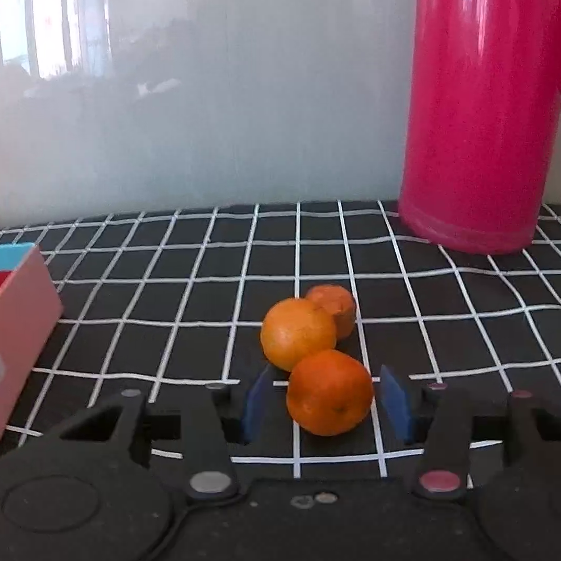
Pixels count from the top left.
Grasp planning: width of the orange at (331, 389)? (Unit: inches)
1.5
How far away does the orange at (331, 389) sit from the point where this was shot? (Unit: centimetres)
16.1
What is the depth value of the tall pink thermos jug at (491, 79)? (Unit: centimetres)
23.3
